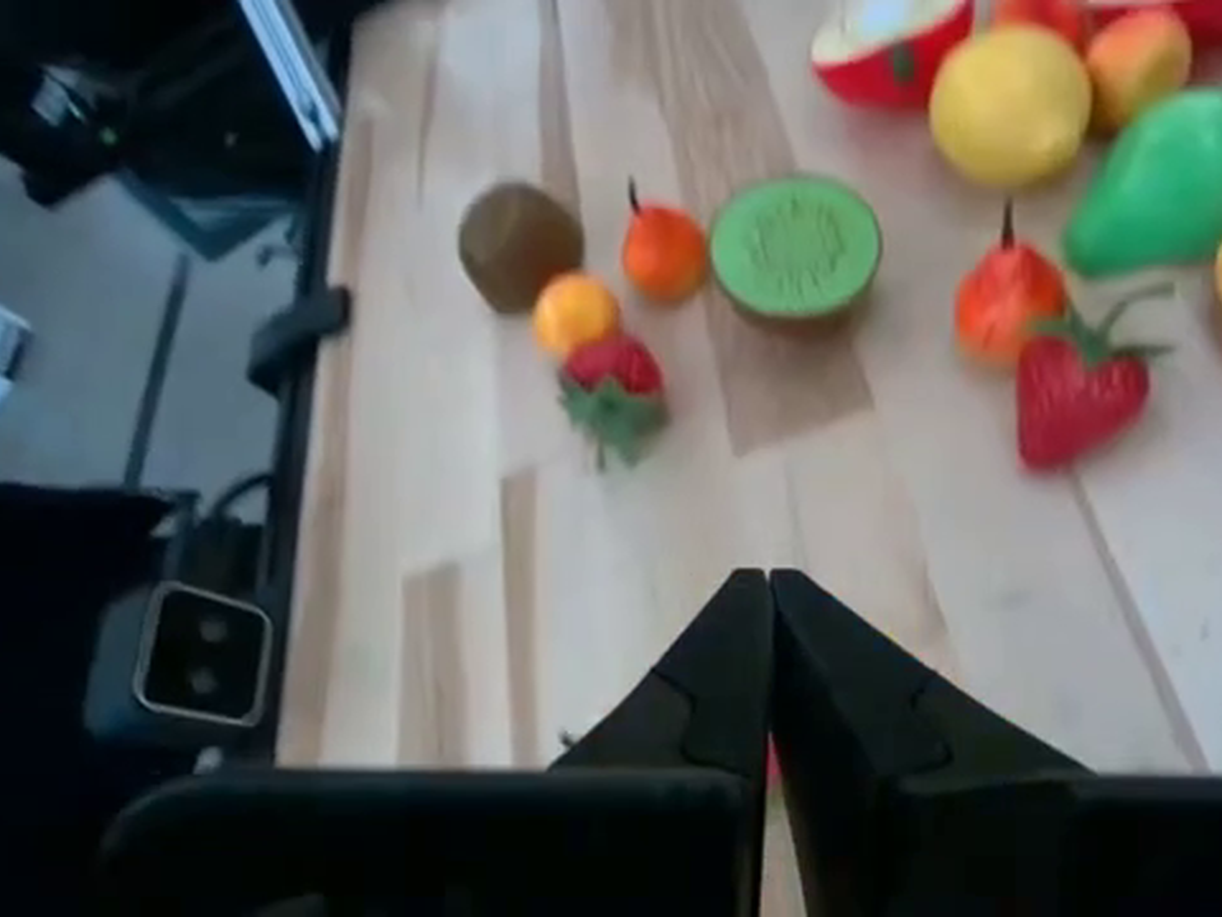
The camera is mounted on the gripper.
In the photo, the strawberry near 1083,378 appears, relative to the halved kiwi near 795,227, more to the right.
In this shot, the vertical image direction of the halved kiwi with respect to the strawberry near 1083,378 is up.
